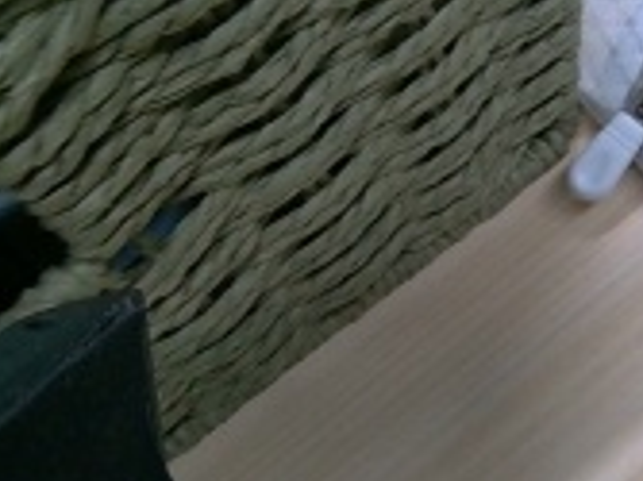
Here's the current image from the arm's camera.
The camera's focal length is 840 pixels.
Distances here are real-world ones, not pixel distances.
How far would I have to move to get from point (606, 436) to point (144, 101) in a straight line? ~10.4 cm
Tell me how far into the scene point (40, 140) sits, measured from the camera. That's 10.0 cm.
between point (236, 194) and point (232, 336) which is further from camera Point (232, 336) is the more distant one.
Which one's further back, point (144, 101) or point (606, 436)? Looks like point (606, 436).
Is the camera more than 6 cm away from point (113, 425)? True or false? True
Is point (94, 148) more than 5 cm from where the picture was taken? True or false? True
Estimate the true distance between point (113, 425) and point (40, 140). The distance is about 3.3 cm.
